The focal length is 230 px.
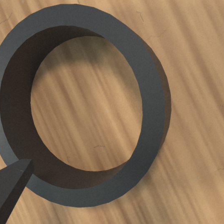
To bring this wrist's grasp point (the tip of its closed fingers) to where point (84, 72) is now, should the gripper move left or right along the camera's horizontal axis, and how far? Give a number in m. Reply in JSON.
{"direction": "left", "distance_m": 0.028}

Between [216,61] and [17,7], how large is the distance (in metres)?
0.116

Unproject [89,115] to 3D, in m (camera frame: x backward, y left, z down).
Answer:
(-0.128, 0.012, 0.002)

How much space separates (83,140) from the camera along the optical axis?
0.132 meters

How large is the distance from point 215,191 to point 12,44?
0.121 meters

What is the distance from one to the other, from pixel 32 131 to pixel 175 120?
84 millimetres

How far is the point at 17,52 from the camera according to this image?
4.47 inches

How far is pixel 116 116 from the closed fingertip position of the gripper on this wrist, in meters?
0.034

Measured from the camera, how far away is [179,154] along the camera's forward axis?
0.114 m

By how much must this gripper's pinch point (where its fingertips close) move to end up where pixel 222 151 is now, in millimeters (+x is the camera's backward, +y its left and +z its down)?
(-9, -39, -4)

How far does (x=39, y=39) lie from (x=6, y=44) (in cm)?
1.6

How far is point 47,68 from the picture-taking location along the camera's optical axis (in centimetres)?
13.4

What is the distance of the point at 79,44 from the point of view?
126mm

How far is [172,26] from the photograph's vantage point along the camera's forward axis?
108 mm

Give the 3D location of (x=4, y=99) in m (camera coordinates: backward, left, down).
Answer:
(-0.122, 0.057, -0.007)

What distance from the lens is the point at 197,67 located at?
0.106m

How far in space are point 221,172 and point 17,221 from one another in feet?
0.443

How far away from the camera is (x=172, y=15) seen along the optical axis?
0.107 m

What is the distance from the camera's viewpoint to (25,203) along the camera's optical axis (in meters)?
0.153

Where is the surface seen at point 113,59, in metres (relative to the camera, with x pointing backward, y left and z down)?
(-0.120, -0.001, -0.028)

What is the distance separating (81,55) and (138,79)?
0.048 metres
